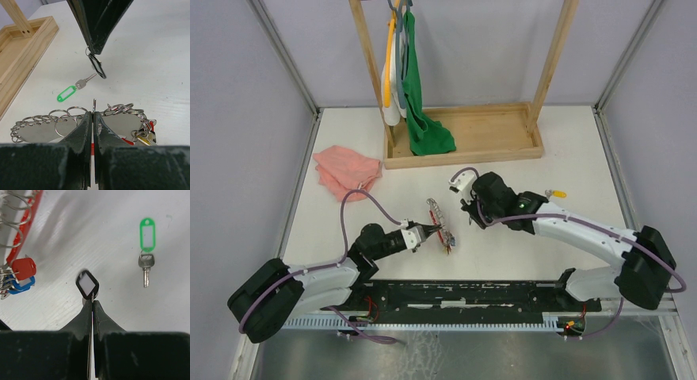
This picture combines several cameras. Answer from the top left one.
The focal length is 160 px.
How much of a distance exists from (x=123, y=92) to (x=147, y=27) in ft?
0.70

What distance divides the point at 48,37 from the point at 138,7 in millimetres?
292

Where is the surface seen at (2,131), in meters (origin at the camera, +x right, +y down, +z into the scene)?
(-0.199, 0.079, 0.332)

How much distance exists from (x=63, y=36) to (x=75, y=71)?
194 mm

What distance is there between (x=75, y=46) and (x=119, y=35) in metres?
0.13

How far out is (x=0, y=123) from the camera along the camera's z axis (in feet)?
1.15

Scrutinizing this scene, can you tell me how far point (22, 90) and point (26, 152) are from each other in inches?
15.96

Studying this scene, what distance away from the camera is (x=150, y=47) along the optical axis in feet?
1.13

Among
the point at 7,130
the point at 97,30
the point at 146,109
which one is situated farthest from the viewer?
the point at 7,130

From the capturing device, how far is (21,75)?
0.40m

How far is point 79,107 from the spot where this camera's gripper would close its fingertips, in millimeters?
152

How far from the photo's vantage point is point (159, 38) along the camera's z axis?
354mm

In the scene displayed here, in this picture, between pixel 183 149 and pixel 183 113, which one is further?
pixel 183 113

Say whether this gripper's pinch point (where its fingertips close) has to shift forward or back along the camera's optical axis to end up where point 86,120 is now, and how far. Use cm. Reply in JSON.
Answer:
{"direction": "back", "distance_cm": 3.4}

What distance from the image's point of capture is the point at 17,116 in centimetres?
34.6

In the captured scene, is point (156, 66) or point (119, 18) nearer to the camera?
point (119, 18)

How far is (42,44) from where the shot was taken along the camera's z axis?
469 millimetres

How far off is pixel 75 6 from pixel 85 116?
10.6 centimetres

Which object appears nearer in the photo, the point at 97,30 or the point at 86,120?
the point at 86,120

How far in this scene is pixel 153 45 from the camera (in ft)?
1.13

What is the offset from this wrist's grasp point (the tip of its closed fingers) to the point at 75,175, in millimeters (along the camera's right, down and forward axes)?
(-4, 6, -103)

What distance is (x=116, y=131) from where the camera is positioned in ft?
0.55

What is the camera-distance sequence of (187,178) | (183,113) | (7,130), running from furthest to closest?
1. (7,130)
2. (183,113)
3. (187,178)

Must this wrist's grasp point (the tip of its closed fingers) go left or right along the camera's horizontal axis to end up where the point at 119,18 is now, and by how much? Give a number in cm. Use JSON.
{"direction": "right", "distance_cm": 3.0}

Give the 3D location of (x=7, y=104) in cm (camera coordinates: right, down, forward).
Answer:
(-21.1, 2.3, 37.1)

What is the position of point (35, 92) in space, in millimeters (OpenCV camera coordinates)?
(-147, -7, 378)

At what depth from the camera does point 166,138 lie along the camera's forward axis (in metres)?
0.22
